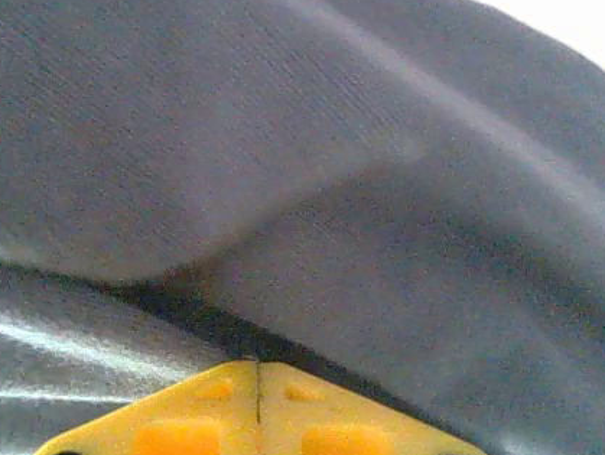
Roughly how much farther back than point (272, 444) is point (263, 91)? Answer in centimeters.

2.6 centimeters

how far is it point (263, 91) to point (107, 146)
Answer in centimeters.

2.8 centimeters

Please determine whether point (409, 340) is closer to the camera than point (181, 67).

No

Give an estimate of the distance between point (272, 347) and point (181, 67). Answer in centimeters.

5.2 centimeters

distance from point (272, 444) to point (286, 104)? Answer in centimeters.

5.4 centimeters

